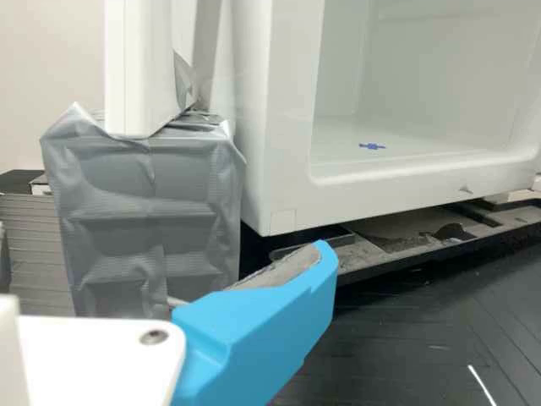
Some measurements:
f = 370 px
How far are pixel (118, 114) and pixel (120, 81) from each other in inches?
Answer: The direct distance between pixel (118, 114) and pixel (120, 81) works out to 0.6 inches.
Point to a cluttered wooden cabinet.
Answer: I'd need a view that shows the cluttered wooden cabinet, and this one doesn't.
Point to a taped block.
Answer: (152, 221)
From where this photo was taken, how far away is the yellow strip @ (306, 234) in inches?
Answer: This photo doesn't show any yellow strip.
